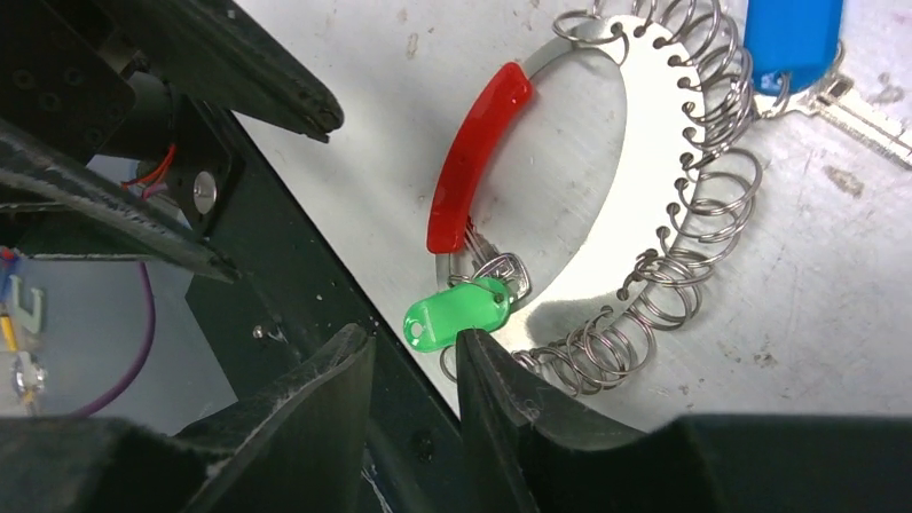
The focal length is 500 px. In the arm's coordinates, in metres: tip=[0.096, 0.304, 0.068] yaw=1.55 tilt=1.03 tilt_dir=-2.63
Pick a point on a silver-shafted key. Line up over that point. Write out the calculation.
Silver-shafted key: pixel (828, 100)
Going straight down, the gripper lands at: (519, 314)
Gap right in the image ≈ 0.096 m
Gap up in the image ≈ 0.068 m
Image right, in the arm's axes = (cos(yaw), sin(yaw)) = (cos(1.55), sin(1.55)) = (0.021, 1.000)
Image up, in the arm's axes = (-sin(yaw), cos(yaw)) = (-1.000, 0.021)
Move = gap right · image right + gap up · image up = 0.096 · (0.021, 1.000) + 0.068 · (-1.000, 0.021) = (-0.066, 0.097) m
New position = tip + move = (0.096, 0.304) + (-0.066, 0.097) = (0.030, 0.401) m
Length of the move = √((-0.066)² + 0.097²) = 0.117 m
Lined up before moving (within 0.02 m)? 0.117 ≥ 0.02, so no
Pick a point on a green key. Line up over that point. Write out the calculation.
Green key: pixel (471, 306)
Going straight down, the gripper lands at: (519, 314)
Gap right in the image ≈ -0.015 m
Gap up in the image ≈ 0.004 m
Image right, in the arm's axes = (cos(yaw), sin(yaw)) = (cos(1.55), sin(1.55)) = (0.021, 1.000)
Image up, in the arm's axes = (-sin(yaw), cos(yaw)) = (-1.000, 0.021)
Move = gap right · image right + gap up · image up = -0.015 · (0.021, 1.000) + 0.004 · (-1.000, 0.021) = (-0.004, -0.015) m
New position = tip + move = (0.096, 0.304) + (-0.004, -0.015) = (0.092, 0.289) m
Length of the move = √((-0.004)² + (-0.015)²) = 0.016 m
Lined up before moving (within 0.02 m)? 0.016 < 0.02, so yes
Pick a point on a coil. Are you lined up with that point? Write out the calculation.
Coil: pixel (592, 360)
Going straight down, the gripper lands at: (519, 314)
Gap right in the image ≈ 0.030 m
Gap up in the image ≈ -0.014 m
Image right, in the arm's axes = (cos(yaw), sin(yaw)) = (cos(1.55), sin(1.55)) = (0.021, 1.000)
Image up, in the arm's axes = (-sin(yaw), cos(yaw)) = (-1.000, 0.021)
Move = gap right · image right + gap up · image up = 0.030 · (0.021, 1.000) + (-0.014) · (-1.000, 0.021) = (0.015, 0.030) m
New position = tip + move = (0.096, 0.304) + (0.015, 0.030) = (0.111, 0.334) m
Length of the move = √(0.015² + 0.030²) = 0.034 m
Lined up (within 0.02 m)? 0.034 ≥ 0.02, so no
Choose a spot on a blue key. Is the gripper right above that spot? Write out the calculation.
Blue key: pixel (792, 25)
Going straight down, the gripper lands at: (519, 314)
Gap right in the image ≈ 0.087 m
Gap up in the image ≈ 0.089 m
Image right, in the arm's axes = (cos(yaw), sin(yaw)) = (cos(1.55), sin(1.55)) = (0.021, 1.000)
Image up, in the arm's axes = (-sin(yaw), cos(yaw)) = (-1.000, 0.021)
Move = gap right · image right + gap up · image up = 0.087 · (0.021, 1.000) + 0.089 · (-1.000, 0.021) = (-0.087, 0.089) m
New position = tip + move = (0.096, 0.304) + (-0.087, 0.089) = (0.009, 0.393) m
Length of the move = √((-0.087)² + 0.089²) = 0.124 m
Lined up (within 0.02 m)? 0.124 ≥ 0.02, so no
